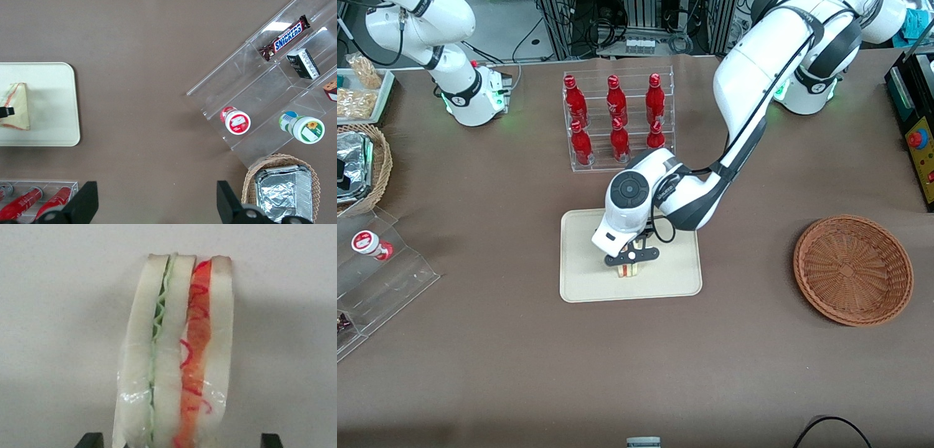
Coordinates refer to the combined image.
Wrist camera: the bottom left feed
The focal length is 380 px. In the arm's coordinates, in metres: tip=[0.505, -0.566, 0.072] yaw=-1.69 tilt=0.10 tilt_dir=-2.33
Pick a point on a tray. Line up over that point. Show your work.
Tray: at (17, 265)
Where the gripper would land: (184, 447)
Error right in the image ≈ -0.087 m
Error up in the image ≈ 0.077 m
Image right, in the arm's axes = (cos(yaw), sin(yaw)) = (cos(-1.69), sin(-1.69)) = (-0.119, -0.993)
Image up, in the arm's axes = (-sin(yaw), cos(yaw)) = (0.993, -0.119)
Move = error right · image right + error up · image up = -0.087 · (-0.119, -0.993) + 0.077 · (0.993, -0.119) = (0.087, 0.077) m
Target = tip + move = (0.505, -0.566) + (0.087, 0.077) = (0.592, -0.489) m
Length of the move = √(0.087² + 0.077²) = 0.116 m
Lined up already (within 0.02 m)? 0.116 ≥ 0.02, so no
